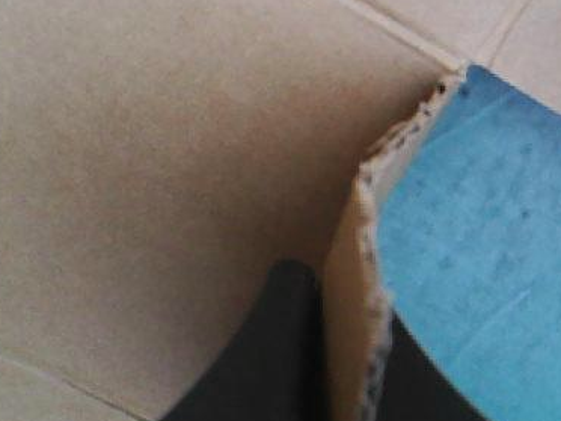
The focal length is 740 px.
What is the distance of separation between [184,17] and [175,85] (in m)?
0.014

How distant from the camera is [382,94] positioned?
153 mm

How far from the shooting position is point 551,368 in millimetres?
181

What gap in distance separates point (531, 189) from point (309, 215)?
49 millimetres

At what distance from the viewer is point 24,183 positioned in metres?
0.155

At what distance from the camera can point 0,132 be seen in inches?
5.92

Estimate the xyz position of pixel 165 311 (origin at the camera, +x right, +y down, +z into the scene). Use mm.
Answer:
(-25, 22, 168)

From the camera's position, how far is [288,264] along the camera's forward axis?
118 millimetres

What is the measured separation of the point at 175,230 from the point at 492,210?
6.9 cm

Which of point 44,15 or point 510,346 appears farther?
point 510,346

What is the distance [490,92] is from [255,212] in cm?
5.6

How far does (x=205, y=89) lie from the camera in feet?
0.493

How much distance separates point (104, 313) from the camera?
168 mm

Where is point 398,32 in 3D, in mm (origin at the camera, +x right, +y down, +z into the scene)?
(24, -36, 148)

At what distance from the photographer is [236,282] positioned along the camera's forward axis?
16.7 centimetres

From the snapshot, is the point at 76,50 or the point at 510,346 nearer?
the point at 76,50

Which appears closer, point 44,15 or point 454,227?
point 44,15

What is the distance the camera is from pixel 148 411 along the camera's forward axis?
17.8cm

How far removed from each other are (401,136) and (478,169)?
0.021 meters

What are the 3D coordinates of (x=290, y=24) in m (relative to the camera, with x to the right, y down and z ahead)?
(0.002, -0.037, 0.146)
